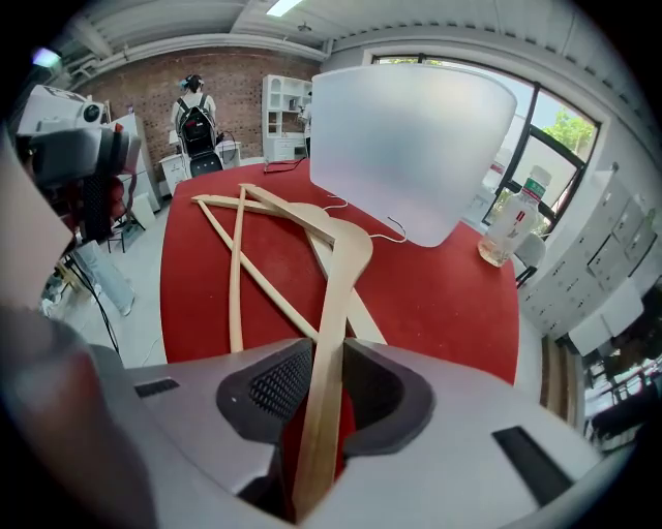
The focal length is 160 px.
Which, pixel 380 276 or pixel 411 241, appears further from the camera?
pixel 411 241

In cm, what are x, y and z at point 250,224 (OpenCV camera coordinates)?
(-12.0, -5.8, 21.9)

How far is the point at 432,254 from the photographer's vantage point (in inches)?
8.74

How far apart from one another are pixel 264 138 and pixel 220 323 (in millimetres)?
3776

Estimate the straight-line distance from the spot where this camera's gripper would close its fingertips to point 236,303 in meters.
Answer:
0.08

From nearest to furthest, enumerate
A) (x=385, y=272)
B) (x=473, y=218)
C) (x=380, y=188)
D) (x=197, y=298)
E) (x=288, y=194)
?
1. (x=197, y=298)
2. (x=385, y=272)
3. (x=380, y=188)
4. (x=288, y=194)
5. (x=473, y=218)

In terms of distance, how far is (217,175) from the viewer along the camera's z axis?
1.326 feet

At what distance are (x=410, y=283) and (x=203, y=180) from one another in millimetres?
596

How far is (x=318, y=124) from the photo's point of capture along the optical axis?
25.2 cm

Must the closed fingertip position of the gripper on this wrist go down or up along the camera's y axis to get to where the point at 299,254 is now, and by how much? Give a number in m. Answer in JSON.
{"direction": "up", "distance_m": 0.063}

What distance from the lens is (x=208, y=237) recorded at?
19.3 cm

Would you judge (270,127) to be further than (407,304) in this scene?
Yes

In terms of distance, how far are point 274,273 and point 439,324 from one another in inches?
7.31

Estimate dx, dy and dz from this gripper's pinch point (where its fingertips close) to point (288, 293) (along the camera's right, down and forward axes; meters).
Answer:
(-0.034, -0.023, 0.041)

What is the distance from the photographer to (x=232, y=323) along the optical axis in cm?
11.3

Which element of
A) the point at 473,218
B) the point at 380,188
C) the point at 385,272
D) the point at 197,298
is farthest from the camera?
the point at 473,218

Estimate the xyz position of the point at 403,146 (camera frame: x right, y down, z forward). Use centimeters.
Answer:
(9.8, -15.5, 16.8)

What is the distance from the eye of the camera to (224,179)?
376 mm

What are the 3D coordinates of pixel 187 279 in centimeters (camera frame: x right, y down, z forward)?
(-16.2, 1.9, 14.2)

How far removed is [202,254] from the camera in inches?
6.66

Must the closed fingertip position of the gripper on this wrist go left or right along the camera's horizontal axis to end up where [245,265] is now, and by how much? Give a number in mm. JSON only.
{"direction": "left", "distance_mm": 85}

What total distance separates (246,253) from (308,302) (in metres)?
0.10

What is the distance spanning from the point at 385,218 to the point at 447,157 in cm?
13.0

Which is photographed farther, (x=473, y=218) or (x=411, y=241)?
(x=473, y=218)

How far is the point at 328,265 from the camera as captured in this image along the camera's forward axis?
6.37 inches

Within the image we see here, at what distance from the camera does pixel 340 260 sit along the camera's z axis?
6.03 inches

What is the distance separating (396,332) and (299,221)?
0.591 feet
